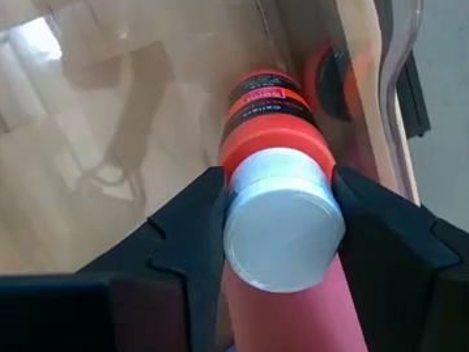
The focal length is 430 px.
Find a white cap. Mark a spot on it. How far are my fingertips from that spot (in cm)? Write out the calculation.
Where the fingertips would meet: at (288, 187), depth ~ 10.9 cm
White cap: at (285, 224), depth ~ 9.0 cm
Forward = object depth - fingertip depth = 9.0 - 10.9 = -1.9 cm
Right of the fingertips ~ -0.3 cm
Down from the fingertips ~ 0.5 cm
Straight-line distance = sqrt(forward**2 + right**2 + down**2) = sqrt((-1.9)**2 + (-0.3)**2 + 0.5**2) = 2.0 cm
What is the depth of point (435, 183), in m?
1.251
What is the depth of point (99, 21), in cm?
17.5
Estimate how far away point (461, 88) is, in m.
1.170
